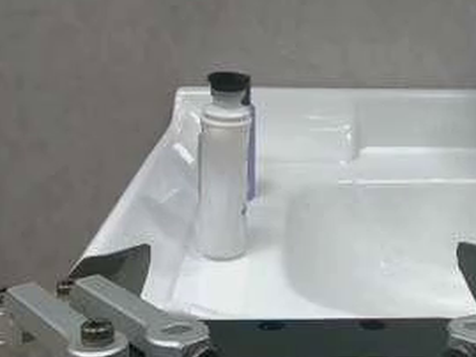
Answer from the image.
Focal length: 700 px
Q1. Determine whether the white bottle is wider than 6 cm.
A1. Nope.

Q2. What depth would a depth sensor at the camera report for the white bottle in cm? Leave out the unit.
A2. 51.7

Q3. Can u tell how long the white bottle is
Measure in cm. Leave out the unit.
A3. 13.3

